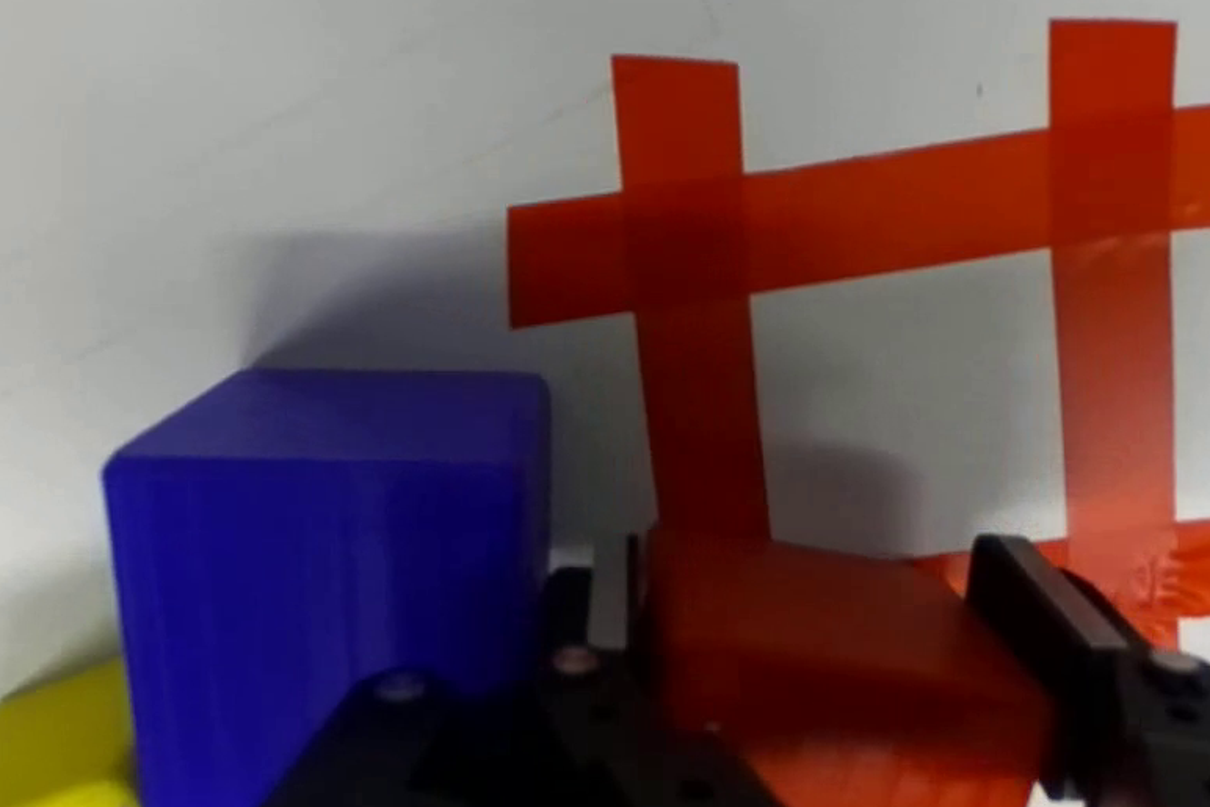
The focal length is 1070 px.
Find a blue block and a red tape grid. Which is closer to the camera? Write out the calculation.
Blue block: at (331, 500), depth ≈ 12.5 cm
Red tape grid: at (713, 234), depth ≈ 16.4 cm
Depths: 12.5 < 16.4
Closer: blue block
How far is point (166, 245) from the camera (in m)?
0.164
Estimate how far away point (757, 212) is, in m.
0.163
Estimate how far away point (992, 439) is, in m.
0.174
